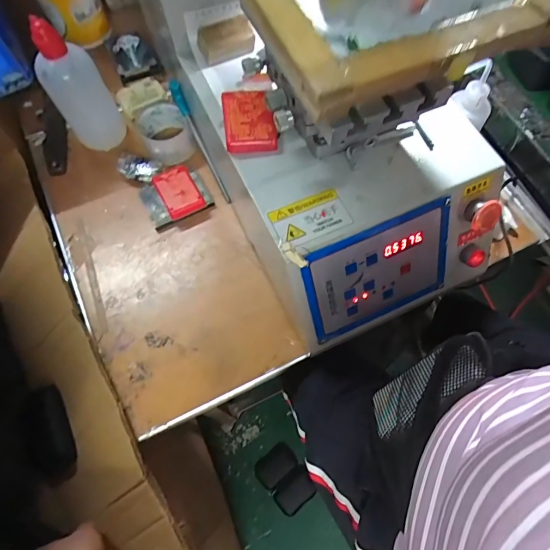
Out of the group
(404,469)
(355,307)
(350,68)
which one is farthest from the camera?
(355,307)

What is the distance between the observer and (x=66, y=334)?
548 millimetres

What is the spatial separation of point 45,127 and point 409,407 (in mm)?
721

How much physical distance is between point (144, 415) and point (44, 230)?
318 mm

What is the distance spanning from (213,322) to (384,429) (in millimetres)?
268

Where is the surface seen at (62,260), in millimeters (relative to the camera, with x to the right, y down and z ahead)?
(-305, -20, 588)

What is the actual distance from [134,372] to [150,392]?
0.036 metres

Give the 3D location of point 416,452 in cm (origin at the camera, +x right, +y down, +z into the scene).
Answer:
(15.2, 19.0, 39.3)

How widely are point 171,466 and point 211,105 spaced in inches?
22.04

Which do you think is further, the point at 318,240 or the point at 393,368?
the point at 393,368

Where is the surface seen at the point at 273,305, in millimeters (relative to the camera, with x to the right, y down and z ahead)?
(-1, 45, 555)

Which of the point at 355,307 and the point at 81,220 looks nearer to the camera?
the point at 355,307

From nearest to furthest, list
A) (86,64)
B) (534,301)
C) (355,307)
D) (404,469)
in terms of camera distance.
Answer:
(404,469) < (355,307) < (86,64) < (534,301)

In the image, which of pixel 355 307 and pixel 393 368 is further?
pixel 393 368

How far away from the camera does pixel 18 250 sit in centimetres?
63.1

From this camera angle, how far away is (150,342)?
1.773 feet

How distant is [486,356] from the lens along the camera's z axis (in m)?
0.386

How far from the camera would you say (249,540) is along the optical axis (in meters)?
1.006

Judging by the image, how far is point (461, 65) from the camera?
0.262m

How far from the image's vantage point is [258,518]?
1.023m

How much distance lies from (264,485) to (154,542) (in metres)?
0.688

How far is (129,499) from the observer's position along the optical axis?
0.464 meters

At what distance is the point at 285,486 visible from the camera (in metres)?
1.067
